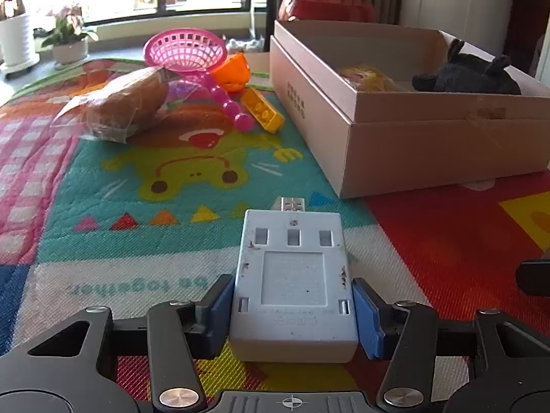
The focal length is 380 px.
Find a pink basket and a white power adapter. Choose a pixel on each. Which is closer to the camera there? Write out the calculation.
Pink basket: pixel (189, 52), depth ≈ 34.1 cm
White power adapter: pixel (294, 310), depth ≈ 13.1 cm
Depths: 13.1 < 34.1
Closer: white power adapter
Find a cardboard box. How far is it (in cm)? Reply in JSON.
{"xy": [401, 139], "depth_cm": 21.2}
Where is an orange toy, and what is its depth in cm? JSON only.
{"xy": [231, 75], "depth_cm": 33.0}
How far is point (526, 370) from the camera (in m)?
0.06
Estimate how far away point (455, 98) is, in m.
0.21
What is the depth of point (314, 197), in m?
0.23
